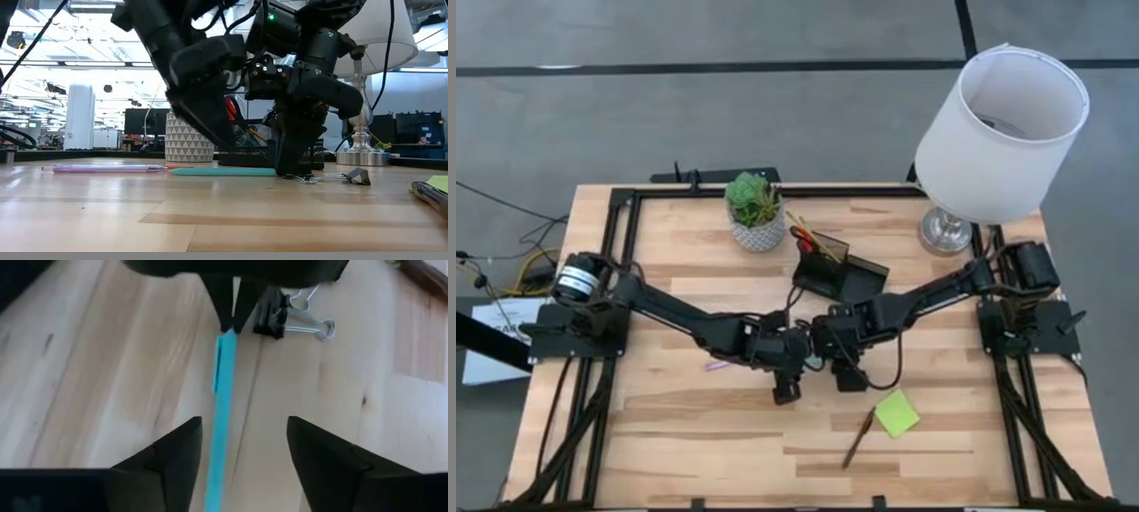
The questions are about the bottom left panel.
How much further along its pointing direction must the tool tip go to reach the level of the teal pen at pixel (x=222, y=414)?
34 mm
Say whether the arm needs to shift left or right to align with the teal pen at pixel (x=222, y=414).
left
